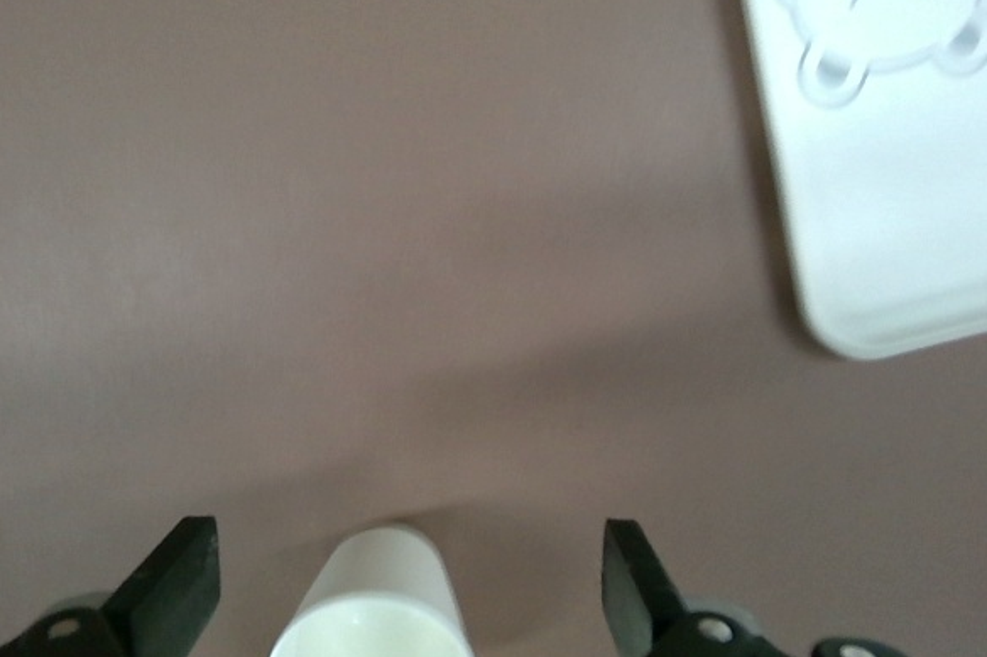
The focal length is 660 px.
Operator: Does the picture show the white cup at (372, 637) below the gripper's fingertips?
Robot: Yes.
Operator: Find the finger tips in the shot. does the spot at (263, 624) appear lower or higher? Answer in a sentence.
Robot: The spot at (263, 624) is lower in the shot.
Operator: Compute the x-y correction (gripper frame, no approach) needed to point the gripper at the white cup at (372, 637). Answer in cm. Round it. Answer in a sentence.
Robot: To line the gripper up with the white cup at (372, 637) in its own frame, it should move 2 centimetres to the left and 6 centimetres down.
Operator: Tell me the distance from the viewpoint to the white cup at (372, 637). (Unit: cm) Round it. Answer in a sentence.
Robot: Measured from the camera, the white cup at (372, 637) is 23 centimetres away.
